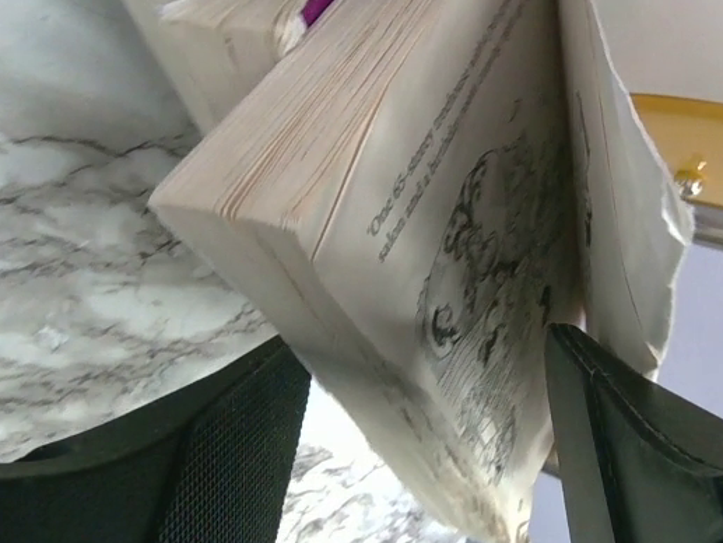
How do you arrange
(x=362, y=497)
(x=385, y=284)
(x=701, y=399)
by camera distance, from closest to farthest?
(x=385, y=284), (x=362, y=497), (x=701, y=399)

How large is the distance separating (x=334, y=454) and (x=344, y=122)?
0.333 metres

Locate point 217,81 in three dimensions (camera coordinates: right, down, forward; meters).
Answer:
(-0.031, -0.042, 0.139)

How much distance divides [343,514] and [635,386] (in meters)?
0.369

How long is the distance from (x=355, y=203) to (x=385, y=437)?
7.7 centimetres

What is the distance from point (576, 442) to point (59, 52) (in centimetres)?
19.8

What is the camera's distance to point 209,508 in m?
0.091

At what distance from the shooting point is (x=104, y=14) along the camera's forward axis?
0.708ft

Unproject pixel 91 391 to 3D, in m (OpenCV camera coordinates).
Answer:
(-0.103, 0.046, 0.254)

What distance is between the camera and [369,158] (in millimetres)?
98

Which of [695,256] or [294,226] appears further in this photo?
[695,256]

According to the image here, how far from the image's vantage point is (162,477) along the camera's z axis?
7.8 cm

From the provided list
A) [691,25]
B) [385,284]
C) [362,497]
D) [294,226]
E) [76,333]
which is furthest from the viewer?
[362,497]

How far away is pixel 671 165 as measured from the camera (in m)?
0.412

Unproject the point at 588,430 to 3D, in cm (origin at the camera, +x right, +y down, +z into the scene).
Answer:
(3.9, 2.8, 10.1)

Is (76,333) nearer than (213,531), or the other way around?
(213,531)

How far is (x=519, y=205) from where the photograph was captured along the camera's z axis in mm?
147

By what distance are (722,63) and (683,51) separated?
2.4 centimetres

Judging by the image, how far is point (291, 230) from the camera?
0.288 ft

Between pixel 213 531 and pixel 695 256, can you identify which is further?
pixel 695 256

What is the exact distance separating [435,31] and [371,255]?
0.137ft

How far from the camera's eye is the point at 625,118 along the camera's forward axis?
109mm

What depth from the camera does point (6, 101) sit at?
20.3 cm
